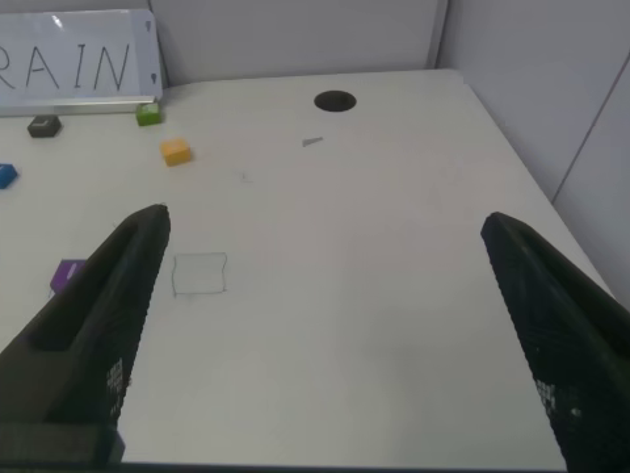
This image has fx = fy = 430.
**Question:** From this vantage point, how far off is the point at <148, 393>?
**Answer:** The point at <148, 393> sits about 0.308m away.

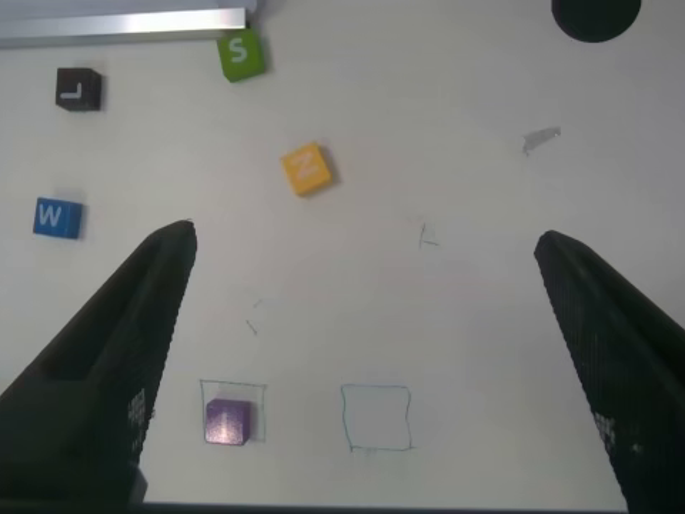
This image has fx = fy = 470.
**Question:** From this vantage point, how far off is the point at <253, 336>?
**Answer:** The point at <253, 336> sits about 0.353m away.

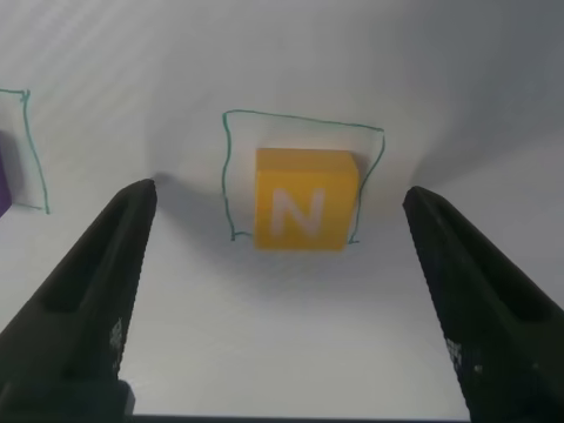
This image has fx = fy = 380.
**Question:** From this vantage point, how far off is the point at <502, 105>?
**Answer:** The point at <502, 105> sits about 0.117m away.

